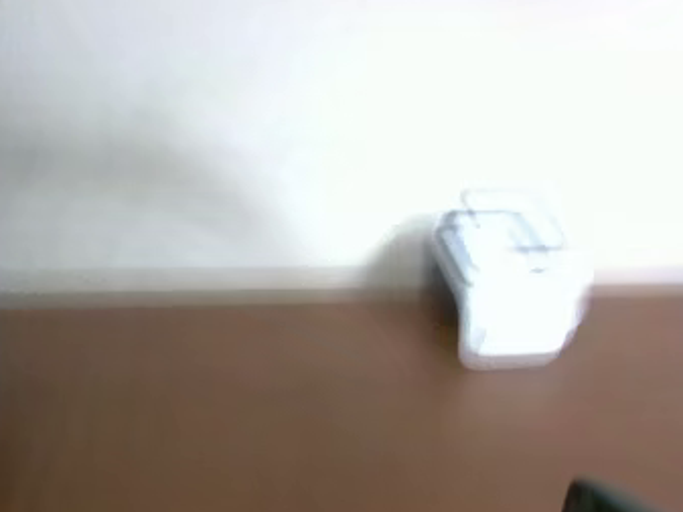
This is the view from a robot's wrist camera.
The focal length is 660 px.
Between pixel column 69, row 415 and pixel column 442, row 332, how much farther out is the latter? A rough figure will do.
6 inches
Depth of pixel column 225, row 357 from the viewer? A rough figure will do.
19 inches
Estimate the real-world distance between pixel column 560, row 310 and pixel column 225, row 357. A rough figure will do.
10 inches
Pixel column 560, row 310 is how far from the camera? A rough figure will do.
21 inches
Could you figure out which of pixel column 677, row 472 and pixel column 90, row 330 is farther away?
pixel column 90, row 330
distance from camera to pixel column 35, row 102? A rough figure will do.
22 inches
